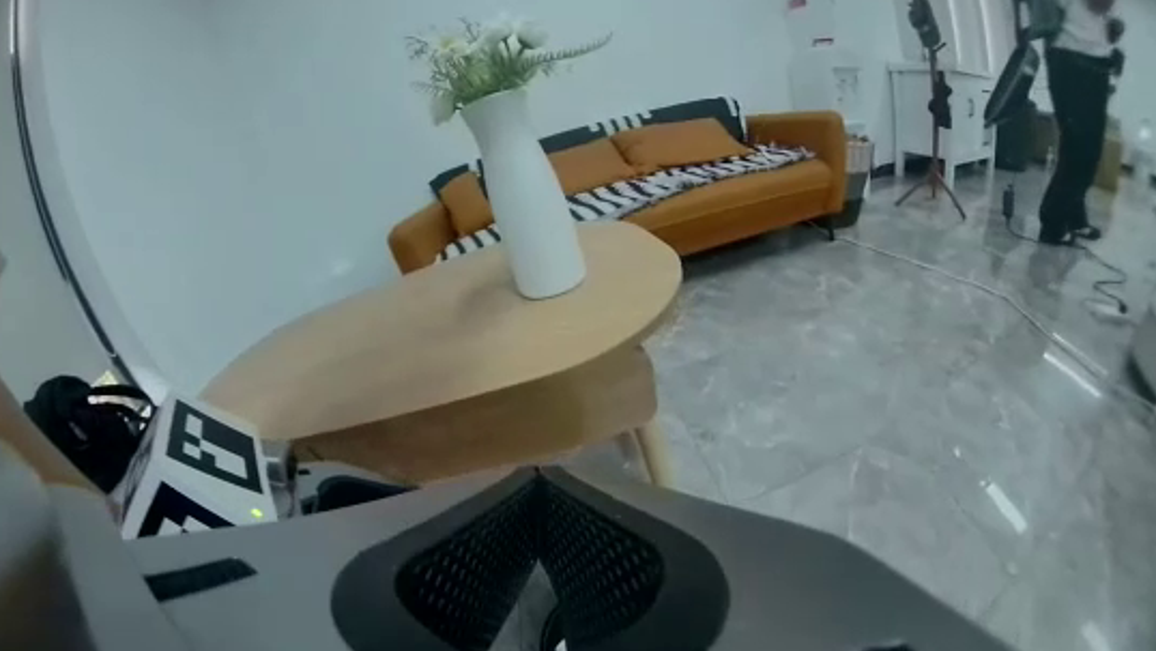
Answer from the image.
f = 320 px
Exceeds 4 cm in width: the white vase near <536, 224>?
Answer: Yes
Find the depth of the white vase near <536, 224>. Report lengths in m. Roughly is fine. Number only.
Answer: 0.35
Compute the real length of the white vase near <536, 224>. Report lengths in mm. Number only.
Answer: 227
